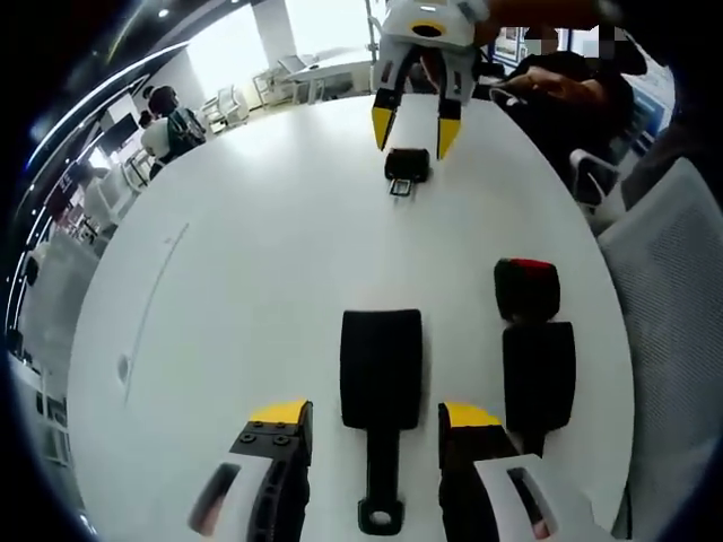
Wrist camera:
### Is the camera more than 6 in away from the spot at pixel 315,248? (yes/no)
yes

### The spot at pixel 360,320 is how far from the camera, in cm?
14.0 cm

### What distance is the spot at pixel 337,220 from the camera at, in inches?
8.7 in

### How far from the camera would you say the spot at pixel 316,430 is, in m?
0.137 m

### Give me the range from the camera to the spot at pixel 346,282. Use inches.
7.4 in

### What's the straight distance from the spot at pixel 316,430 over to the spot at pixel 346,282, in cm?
11.3 cm

